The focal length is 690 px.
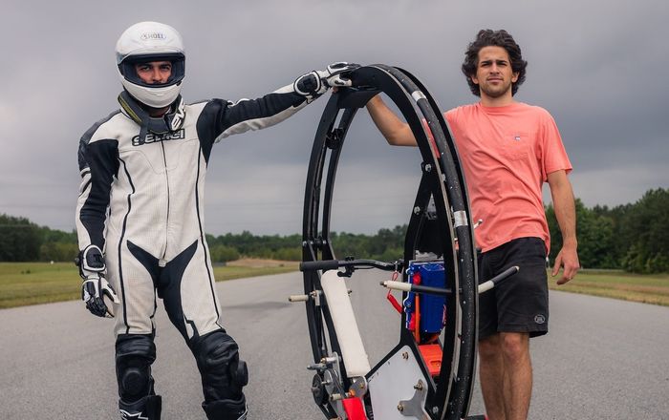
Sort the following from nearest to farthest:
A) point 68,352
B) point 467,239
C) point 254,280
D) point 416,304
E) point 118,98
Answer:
1. point 467,239
2. point 416,304
3. point 118,98
4. point 68,352
5. point 254,280

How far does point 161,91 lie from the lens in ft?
13.8

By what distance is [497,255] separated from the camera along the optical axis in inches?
161

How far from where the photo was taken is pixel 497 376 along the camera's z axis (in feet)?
13.8

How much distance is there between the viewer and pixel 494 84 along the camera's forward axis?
14.0 feet

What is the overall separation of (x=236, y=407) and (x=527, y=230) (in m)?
1.98

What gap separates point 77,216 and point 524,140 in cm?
274

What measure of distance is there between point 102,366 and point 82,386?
107cm

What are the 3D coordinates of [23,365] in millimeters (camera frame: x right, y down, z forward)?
(-3507, 1751, 7832)

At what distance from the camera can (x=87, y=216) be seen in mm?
4238

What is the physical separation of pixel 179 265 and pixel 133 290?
12.0 inches

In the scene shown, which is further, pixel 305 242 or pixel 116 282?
pixel 305 242

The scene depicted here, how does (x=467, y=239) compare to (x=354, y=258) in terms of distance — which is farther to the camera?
(x=354, y=258)

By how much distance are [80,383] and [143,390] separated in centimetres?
297

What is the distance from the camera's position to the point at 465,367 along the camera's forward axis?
3012mm

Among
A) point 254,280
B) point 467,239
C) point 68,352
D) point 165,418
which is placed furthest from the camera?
point 254,280

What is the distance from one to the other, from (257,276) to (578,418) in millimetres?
34531

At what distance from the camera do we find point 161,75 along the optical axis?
4.25 meters

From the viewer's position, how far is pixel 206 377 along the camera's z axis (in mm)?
4051

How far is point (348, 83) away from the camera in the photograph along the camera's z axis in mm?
4141

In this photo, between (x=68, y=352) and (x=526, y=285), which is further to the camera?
(x=68, y=352)

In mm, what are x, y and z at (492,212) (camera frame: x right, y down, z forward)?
(936, 14, 4113)

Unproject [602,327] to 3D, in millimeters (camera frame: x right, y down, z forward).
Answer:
(4332, 1907, 11227)
